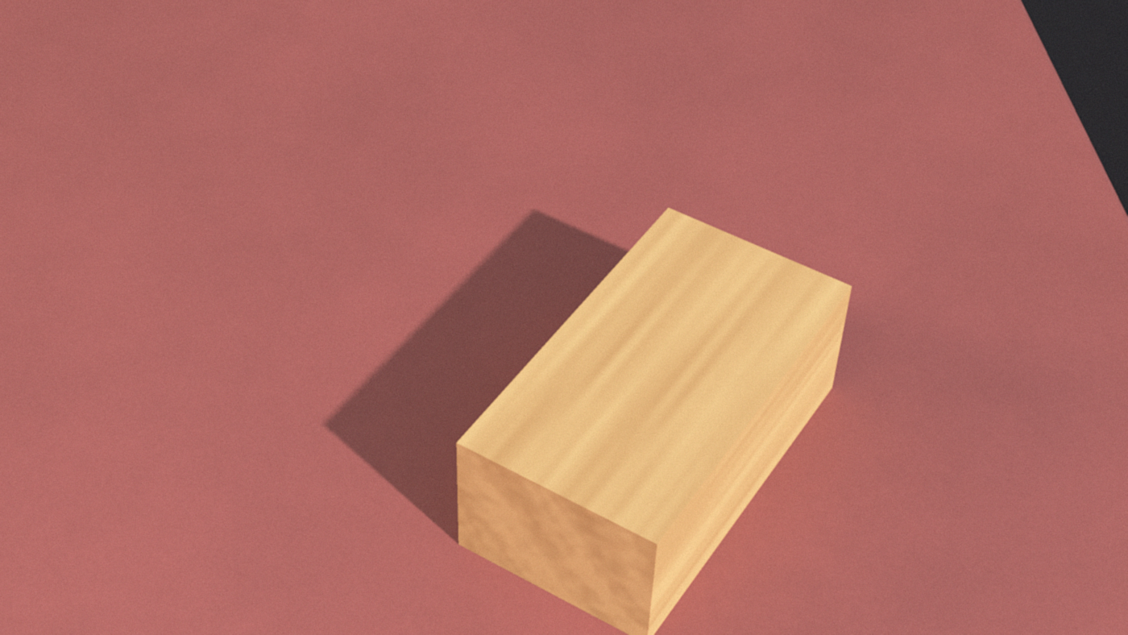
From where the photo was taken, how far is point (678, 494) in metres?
0.272

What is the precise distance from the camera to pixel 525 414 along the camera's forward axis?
28.3 cm

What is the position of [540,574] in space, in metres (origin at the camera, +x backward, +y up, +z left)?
(-0.288, -0.041, 0.004)

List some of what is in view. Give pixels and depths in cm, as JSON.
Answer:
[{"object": "block", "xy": [649, 421], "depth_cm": 28.2}]

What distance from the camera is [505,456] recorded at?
0.276 meters

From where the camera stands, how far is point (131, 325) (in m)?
0.329

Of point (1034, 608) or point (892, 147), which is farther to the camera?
point (892, 147)

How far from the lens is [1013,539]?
30.0cm

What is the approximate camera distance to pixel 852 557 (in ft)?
0.972

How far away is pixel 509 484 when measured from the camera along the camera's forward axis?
0.277 metres

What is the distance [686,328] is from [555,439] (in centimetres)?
3.3

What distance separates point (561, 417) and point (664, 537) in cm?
2.7

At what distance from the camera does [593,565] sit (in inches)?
10.94

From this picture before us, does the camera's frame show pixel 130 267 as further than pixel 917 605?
Yes

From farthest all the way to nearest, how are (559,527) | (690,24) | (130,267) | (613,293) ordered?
(690,24), (130,267), (613,293), (559,527)

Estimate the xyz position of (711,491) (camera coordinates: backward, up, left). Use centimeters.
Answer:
(-28.0, -2.7, -2.3)

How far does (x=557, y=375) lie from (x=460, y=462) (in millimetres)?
22

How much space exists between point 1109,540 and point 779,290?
6.8 centimetres
